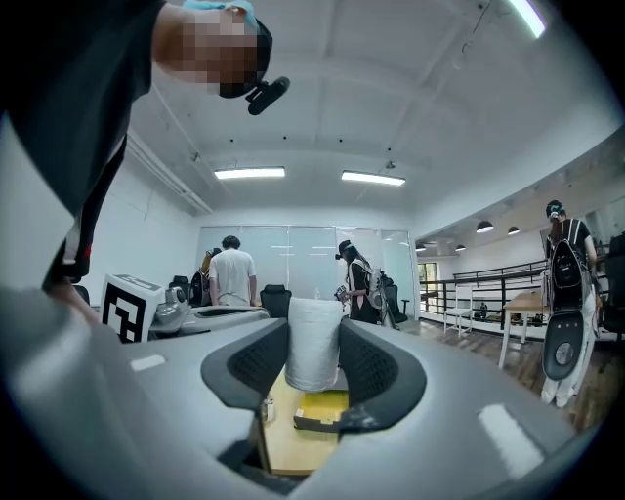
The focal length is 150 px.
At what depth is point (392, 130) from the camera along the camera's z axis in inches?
84.34

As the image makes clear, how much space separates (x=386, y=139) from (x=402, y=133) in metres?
0.35

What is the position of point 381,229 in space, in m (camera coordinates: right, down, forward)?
(1.658, -0.440, 3.506)

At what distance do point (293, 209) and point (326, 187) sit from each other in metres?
1.06

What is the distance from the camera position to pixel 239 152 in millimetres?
2487

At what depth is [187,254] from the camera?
291.1 centimetres

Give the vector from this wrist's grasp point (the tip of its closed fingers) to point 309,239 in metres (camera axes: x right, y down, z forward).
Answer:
(-0.133, -0.227, 3.187)

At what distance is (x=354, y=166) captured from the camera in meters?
3.02

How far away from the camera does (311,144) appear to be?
2.56 meters

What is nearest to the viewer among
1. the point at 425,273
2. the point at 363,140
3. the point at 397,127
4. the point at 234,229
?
the point at 397,127

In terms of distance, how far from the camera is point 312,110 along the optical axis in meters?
1.91

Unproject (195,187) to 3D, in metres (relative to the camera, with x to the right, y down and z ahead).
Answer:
(-2.902, -1.471, 2.853)

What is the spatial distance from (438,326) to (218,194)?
6103 mm

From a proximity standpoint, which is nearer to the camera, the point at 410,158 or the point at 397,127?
the point at 397,127

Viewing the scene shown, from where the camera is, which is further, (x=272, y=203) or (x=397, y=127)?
(x=272, y=203)

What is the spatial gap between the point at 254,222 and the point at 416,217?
4166mm

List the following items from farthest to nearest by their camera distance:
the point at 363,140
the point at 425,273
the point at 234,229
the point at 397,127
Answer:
the point at 425,273, the point at 234,229, the point at 363,140, the point at 397,127

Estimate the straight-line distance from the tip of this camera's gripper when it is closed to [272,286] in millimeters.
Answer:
2451

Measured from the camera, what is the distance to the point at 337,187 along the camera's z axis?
364.8 cm

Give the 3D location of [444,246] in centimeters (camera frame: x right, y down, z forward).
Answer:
(473.2, -3.3, 436.9)

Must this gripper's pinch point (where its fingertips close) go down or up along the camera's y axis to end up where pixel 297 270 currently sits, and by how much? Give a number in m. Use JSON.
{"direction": "down", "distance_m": 0.451}

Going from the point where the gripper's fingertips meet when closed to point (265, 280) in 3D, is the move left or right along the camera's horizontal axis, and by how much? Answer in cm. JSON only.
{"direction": "left", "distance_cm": 106.2}

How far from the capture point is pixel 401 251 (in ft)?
11.37

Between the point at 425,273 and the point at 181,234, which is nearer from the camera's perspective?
the point at 181,234

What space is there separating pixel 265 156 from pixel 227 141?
0.86 m

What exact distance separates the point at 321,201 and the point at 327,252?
1278mm

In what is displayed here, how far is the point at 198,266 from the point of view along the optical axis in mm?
2943
